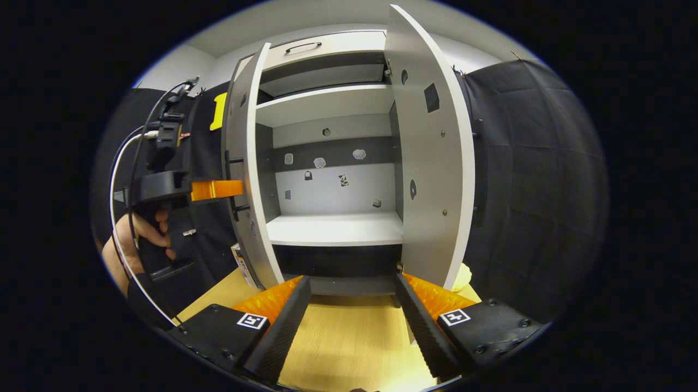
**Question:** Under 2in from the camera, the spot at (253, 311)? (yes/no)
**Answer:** No

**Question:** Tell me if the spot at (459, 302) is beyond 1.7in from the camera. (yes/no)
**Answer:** Yes

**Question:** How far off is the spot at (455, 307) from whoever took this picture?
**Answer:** 2.4in

